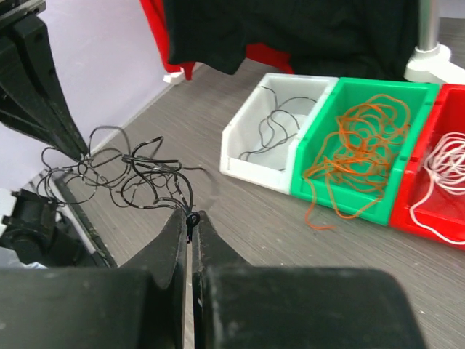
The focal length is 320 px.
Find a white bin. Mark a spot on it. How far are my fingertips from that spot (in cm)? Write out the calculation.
Where the fingertips would meet: pixel (188, 216), depth ~ 14.9 cm
White bin: pixel (266, 170), depth ~ 44.6 cm
Ahead = object depth - fingertip depth = 44.6 - 14.9 = 29.7 cm
Right of the fingertips ~ 10.4 cm
Down from the fingertips ~ -2.9 cm
Distance = sqrt(ahead**2 + right**2 + down**2) = sqrt(29.7**2 + 10.4**2 + (-2.9)**2) = 31.6 cm
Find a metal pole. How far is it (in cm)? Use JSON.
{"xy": [429, 35], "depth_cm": 43.0}
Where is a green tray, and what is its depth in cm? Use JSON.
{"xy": [354, 91], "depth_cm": 43.9}
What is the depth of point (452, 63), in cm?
44.4
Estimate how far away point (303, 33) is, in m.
0.495
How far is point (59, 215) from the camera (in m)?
0.630
